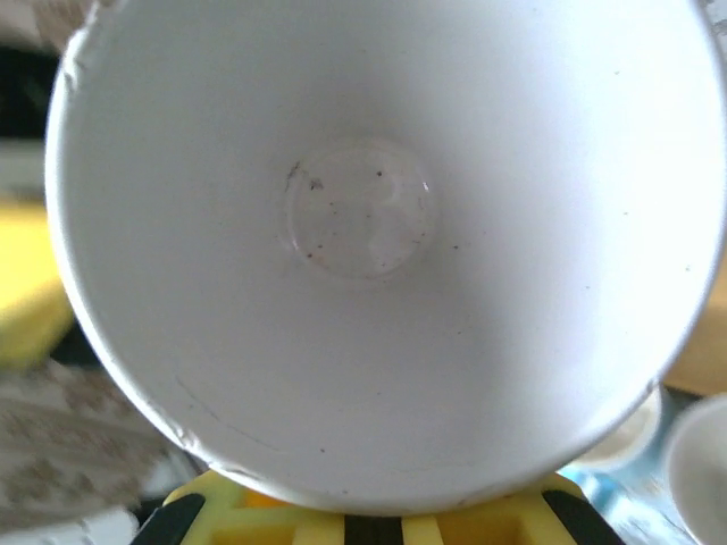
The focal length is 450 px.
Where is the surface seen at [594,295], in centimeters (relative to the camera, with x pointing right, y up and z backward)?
(3.8, -0.4, -7.3)

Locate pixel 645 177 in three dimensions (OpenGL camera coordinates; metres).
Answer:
(0.044, 0.015, -0.070)

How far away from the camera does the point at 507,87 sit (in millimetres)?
86

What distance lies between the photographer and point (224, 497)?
2.45 inches

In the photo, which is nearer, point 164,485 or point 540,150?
point 540,150

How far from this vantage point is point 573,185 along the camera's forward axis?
0.270 feet

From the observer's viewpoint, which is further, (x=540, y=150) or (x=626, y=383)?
(x=540, y=150)

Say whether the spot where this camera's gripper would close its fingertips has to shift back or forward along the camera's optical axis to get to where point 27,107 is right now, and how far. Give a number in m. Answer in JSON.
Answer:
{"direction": "forward", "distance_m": 0.084}

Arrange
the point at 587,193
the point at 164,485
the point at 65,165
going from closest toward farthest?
the point at 65,165 → the point at 587,193 → the point at 164,485

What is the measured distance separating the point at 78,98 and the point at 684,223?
8.6cm

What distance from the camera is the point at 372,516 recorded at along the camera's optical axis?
0.186 feet

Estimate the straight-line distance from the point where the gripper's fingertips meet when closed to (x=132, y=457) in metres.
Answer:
0.76

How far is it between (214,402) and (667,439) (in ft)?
0.89

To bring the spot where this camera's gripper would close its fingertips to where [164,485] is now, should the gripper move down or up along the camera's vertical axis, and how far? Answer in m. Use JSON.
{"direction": "down", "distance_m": 0.304}

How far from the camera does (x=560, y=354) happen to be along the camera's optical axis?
73mm

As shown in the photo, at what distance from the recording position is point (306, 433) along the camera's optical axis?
0.07 m

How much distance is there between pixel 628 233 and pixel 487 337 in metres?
0.03

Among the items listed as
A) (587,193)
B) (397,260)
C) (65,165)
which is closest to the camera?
(65,165)

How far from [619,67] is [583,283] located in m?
0.04

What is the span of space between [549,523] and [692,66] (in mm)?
64

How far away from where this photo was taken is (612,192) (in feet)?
0.24

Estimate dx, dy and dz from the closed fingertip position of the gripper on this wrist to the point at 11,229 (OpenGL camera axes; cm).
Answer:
(-9.5, 4.7, -2.3)

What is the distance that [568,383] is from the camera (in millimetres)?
68

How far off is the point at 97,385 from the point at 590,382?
748 millimetres

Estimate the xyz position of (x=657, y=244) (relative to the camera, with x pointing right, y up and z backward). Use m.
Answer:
(0.044, 0.004, -0.066)

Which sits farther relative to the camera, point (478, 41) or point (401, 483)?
point (478, 41)

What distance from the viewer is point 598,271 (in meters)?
0.07
